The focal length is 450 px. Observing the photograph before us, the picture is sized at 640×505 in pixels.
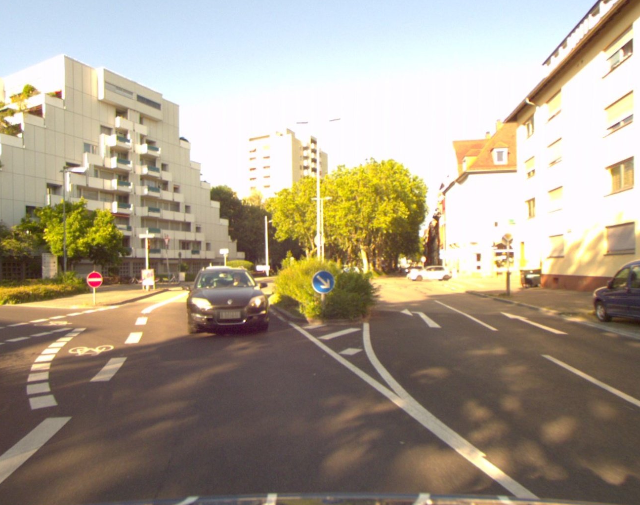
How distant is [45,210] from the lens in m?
43.2

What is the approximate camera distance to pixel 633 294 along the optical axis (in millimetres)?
11716

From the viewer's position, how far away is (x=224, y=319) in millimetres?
8873

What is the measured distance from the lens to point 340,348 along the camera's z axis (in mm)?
8419

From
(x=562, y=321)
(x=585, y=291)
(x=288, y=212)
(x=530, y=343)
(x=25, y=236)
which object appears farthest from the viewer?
(x=288, y=212)

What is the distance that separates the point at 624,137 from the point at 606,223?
12.7 feet

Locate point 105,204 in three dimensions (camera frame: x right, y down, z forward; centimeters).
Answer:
(-2635, -583, 5224)

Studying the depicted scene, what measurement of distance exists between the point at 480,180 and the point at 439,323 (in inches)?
1631

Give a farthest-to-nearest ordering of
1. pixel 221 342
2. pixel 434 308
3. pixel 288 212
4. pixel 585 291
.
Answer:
pixel 288 212, pixel 585 291, pixel 434 308, pixel 221 342

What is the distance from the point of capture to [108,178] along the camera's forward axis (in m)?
53.8

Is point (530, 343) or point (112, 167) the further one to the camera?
point (112, 167)

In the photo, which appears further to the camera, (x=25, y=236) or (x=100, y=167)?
(x=100, y=167)

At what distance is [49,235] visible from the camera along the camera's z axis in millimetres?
39226

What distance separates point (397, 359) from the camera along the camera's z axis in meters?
7.61

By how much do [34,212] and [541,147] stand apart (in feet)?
144

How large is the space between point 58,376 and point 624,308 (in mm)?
12779

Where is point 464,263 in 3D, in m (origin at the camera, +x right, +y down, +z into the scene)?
(16.49, 1.41, 55.15)

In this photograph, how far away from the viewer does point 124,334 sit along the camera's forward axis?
1038cm

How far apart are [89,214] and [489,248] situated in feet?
140

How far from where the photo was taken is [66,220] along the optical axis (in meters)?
40.2

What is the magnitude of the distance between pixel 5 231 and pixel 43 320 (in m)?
29.7

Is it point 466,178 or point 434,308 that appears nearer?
point 434,308

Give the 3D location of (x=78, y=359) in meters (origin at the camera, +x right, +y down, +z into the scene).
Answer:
(-4.39, 1.93, 7.60)
